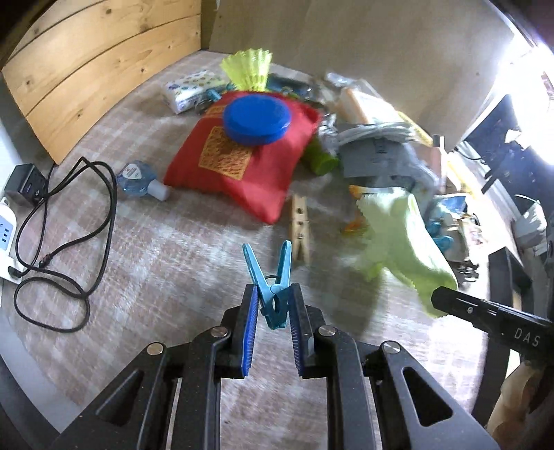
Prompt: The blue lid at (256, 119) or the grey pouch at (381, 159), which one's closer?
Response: The blue lid is in front.

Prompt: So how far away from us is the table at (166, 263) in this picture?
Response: It's 148 mm away.

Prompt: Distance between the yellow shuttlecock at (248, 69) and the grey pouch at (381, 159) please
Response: Around 189 mm, point to point.

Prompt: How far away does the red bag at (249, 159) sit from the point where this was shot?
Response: Maybe 160 mm.

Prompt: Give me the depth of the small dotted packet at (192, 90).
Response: Depth: 217 mm.

